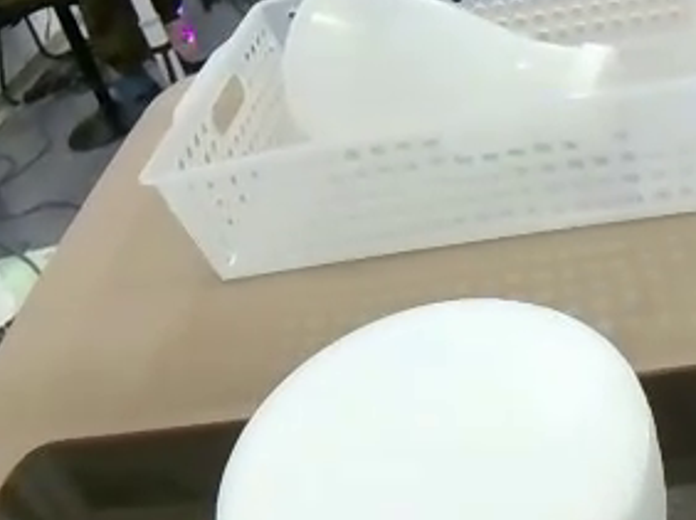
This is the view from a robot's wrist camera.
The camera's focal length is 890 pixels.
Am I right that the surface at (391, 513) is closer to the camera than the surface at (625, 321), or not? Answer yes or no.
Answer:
Yes.
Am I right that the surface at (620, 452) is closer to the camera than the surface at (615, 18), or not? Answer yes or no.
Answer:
Yes.
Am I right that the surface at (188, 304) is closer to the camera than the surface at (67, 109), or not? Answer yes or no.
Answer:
Yes.
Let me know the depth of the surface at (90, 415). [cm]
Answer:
42.2 cm.
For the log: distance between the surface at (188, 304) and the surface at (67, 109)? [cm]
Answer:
314.2 cm.
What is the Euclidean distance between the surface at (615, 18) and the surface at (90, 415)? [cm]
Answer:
38.1 cm.
